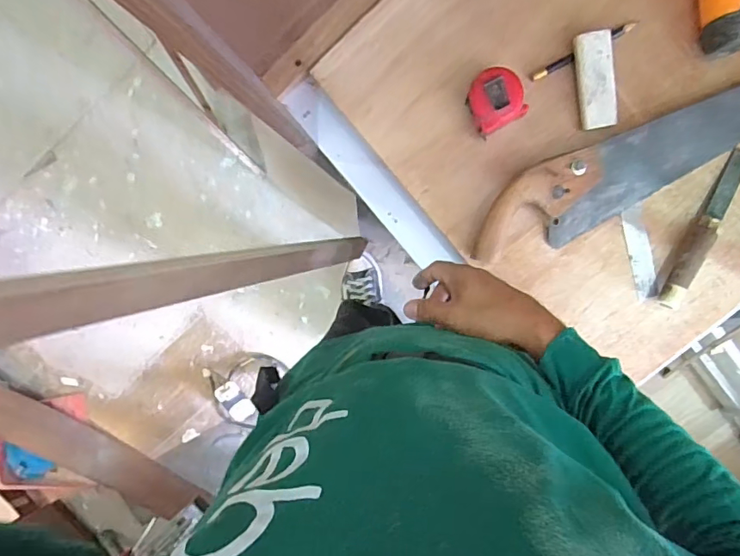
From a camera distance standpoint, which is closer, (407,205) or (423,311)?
(423,311)

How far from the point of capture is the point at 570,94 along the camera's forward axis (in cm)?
62.3

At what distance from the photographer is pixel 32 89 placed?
157.8 centimetres

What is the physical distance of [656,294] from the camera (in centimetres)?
60.4

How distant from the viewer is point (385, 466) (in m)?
0.27

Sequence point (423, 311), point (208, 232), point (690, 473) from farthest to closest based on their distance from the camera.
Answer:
point (208, 232) > point (423, 311) > point (690, 473)

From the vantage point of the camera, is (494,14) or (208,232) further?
(208,232)

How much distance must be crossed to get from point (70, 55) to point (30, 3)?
0.613 ft

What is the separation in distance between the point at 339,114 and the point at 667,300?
0.47 m

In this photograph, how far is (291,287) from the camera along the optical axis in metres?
1.45

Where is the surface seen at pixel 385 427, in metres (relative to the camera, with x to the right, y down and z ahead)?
(0.011, 0.094, 0.304)

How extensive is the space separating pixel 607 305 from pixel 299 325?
3.268 feet

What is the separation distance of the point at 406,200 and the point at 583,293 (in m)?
0.26

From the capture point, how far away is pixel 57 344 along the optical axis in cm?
152.1

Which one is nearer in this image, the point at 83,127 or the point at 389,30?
the point at 389,30

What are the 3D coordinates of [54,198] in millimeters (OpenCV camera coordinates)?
(-875, -209, 1564)

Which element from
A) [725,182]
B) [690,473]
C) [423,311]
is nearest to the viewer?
[690,473]

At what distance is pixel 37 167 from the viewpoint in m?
1.58

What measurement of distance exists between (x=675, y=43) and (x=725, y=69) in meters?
0.07

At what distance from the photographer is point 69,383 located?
1.55 meters

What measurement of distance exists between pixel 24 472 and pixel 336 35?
1.58m

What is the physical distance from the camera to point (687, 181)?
0.60m

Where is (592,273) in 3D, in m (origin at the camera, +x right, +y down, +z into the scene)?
(0.288, -0.005, 0.620)
